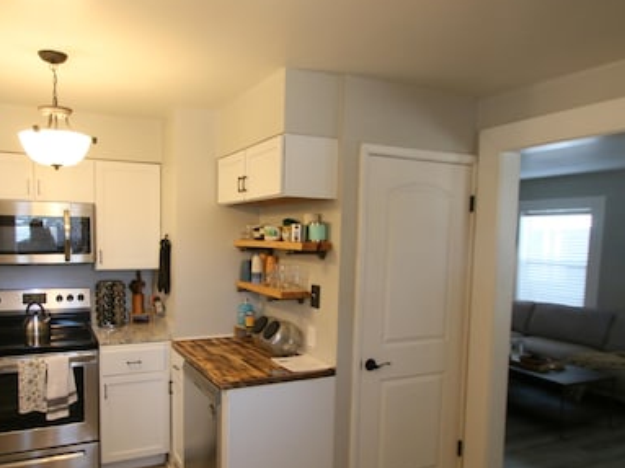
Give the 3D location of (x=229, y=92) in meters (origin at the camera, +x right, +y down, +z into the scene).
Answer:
(-0.52, -0.85, 2.88)

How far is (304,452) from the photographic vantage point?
241 cm

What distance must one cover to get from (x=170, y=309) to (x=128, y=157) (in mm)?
1193

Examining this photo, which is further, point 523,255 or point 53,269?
point 523,255

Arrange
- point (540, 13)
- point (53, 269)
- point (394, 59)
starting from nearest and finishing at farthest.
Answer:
point (540, 13), point (394, 59), point (53, 269)

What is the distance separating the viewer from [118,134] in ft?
11.3

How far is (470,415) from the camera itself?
294 centimetres

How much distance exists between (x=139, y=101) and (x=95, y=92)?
0.99 feet

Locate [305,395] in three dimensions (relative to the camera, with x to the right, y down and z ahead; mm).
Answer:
(-41, 859, 2415)

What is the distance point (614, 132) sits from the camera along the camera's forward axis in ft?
7.84

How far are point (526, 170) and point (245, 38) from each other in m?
4.67

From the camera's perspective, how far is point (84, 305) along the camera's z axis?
3.38m

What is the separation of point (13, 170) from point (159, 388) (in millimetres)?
1802

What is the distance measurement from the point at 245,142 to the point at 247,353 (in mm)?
1284

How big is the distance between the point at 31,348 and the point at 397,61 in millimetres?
2636

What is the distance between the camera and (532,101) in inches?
110

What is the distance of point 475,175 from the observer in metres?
3.01

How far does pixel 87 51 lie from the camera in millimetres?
2194

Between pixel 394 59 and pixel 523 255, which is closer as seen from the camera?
pixel 394 59

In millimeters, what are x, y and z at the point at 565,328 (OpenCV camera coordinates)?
(2986, 1159, 5892)

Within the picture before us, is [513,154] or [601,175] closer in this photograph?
[513,154]

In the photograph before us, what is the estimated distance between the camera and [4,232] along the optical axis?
294 cm

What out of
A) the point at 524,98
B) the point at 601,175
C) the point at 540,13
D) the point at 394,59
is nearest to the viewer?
the point at 540,13
